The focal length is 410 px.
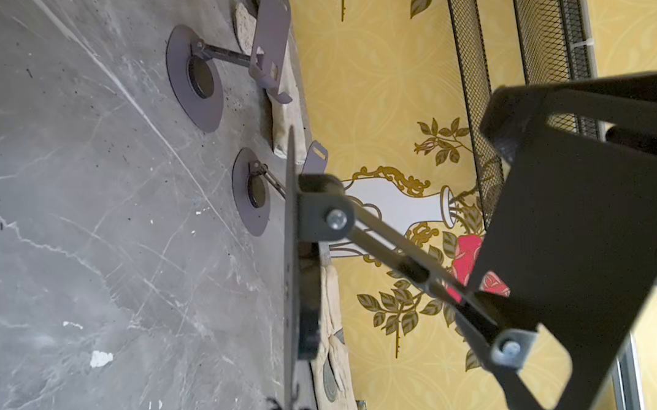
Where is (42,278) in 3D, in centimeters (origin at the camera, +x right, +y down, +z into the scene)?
(-13.6, 3.3, 18.1)

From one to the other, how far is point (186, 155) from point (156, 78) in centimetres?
5.8

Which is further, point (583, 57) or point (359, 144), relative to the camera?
point (359, 144)

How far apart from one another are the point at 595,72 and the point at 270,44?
0.482 metres

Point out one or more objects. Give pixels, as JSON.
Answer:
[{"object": "raised plate", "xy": [583, 236]}]

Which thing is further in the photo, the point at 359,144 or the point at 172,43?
the point at 359,144

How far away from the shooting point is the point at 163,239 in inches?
10.69

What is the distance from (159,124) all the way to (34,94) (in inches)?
3.93

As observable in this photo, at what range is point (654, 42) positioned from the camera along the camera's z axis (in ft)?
2.051

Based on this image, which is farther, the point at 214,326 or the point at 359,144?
the point at 359,144

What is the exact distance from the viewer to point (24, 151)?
0.588ft

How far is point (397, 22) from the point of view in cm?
69.0

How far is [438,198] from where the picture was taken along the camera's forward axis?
706 millimetres

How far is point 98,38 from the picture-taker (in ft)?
0.778

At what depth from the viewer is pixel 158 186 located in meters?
0.274

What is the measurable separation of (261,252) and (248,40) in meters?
0.224

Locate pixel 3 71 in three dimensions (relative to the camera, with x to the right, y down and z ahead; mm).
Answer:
(-152, -59, 175)

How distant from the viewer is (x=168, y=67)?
30.4cm
